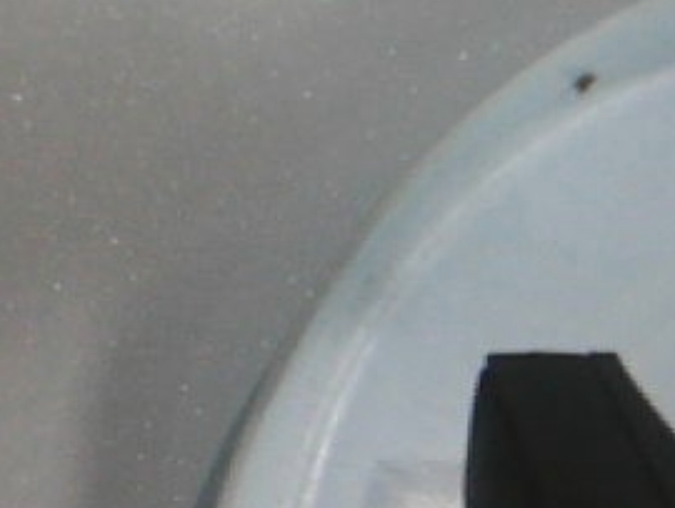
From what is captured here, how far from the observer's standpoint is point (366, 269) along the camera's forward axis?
0.528 feet

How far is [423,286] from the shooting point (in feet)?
0.535

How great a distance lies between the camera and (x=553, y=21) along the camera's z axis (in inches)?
6.46

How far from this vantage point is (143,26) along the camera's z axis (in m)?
0.152

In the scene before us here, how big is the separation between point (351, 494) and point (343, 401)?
0.012 m

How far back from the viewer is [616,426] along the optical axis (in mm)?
105

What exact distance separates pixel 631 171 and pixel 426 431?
44 mm

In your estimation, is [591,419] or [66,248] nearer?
[591,419]

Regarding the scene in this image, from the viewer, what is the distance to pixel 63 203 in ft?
0.497

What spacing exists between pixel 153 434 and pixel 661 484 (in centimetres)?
7.6

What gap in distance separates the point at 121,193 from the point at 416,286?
0.040 metres

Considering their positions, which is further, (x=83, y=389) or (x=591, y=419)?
(x=83, y=389)

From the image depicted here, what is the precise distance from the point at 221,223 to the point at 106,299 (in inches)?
0.68

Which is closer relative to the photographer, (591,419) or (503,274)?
(591,419)

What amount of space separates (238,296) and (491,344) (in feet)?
0.113

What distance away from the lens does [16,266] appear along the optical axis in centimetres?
15.1

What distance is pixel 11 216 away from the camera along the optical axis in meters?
0.150

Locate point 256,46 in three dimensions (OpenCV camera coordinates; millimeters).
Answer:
(-10, -27, 155)

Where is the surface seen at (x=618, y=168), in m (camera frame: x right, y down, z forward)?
(0.038, -0.012, 0.168)

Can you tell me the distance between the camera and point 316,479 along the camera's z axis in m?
0.160

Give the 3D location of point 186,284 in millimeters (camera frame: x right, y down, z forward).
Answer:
(-19, 4, 156)
